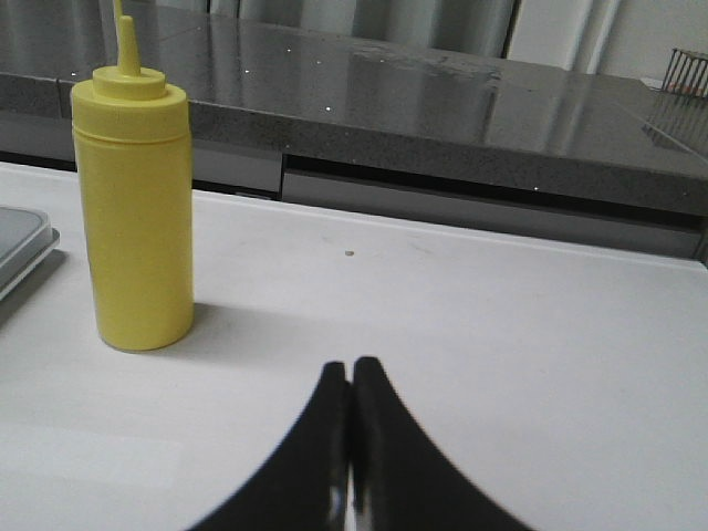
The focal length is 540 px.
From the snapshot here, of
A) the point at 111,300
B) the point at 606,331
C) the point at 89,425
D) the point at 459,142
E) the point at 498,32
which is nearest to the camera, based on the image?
the point at 89,425

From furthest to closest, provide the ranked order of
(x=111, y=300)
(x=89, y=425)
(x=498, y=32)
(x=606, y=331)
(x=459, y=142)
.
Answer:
(x=498, y=32), (x=459, y=142), (x=606, y=331), (x=111, y=300), (x=89, y=425)

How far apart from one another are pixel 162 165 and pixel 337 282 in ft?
0.657

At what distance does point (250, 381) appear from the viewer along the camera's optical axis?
34.9 centimetres

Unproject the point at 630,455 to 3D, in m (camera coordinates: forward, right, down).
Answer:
(0.336, 0.171, 0.124)

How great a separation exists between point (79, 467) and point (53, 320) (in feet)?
0.429

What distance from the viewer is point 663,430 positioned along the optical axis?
0.359m

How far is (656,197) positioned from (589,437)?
12.32 inches

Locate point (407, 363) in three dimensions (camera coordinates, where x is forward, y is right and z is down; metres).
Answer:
(0.384, 0.040, 0.078)

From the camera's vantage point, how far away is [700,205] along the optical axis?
55.3 cm

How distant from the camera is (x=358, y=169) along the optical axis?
1.967 feet

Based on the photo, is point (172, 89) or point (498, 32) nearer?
point (172, 89)

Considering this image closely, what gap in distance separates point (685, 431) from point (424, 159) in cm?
31.8

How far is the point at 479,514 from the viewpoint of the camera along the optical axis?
0.063 m

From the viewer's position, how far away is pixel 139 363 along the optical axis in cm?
34.9

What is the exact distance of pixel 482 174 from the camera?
21.72 inches

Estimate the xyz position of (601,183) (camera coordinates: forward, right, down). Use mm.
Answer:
(550, 251, -70)

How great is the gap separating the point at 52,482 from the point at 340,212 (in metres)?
0.374

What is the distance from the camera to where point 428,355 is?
0.394 metres

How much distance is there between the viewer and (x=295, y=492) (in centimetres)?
6.8

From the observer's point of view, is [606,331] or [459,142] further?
[459,142]

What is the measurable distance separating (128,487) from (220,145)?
372 millimetres
